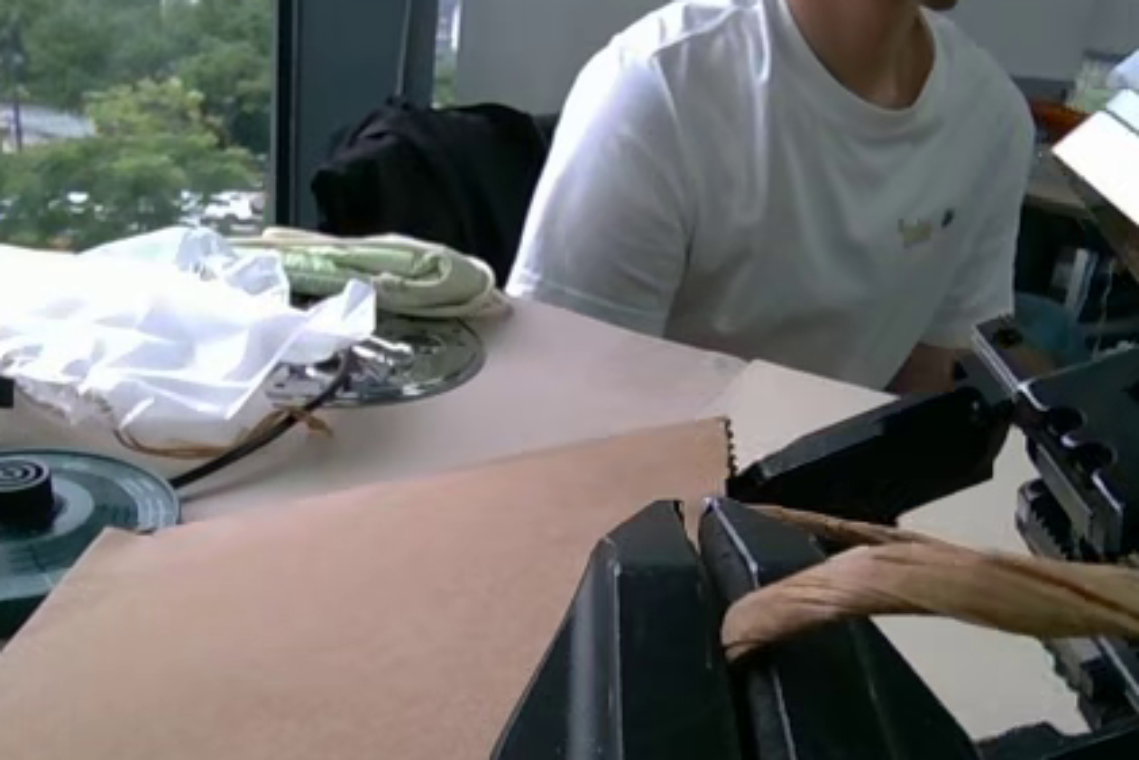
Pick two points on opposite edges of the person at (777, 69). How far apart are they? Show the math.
True size ~ 35.1 cm
Edge pixels: (622, 32), (1032, 130)
Size in pixels = sqrt((1032 - 622)**2 + (130 - 32)**2) = 422 px
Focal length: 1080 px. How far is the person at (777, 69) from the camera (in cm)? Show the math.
Depth = focal length * true size / size in pixels = 1080 * 35.1 / 422 = 89.8 cm
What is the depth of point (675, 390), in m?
0.676
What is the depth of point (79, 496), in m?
0.411
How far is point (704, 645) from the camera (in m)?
0.068
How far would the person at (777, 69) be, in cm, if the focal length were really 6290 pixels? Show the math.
Depth = focal length * true size / size in pixels = 6290 * 35.1 / 422 = 523.2 cm
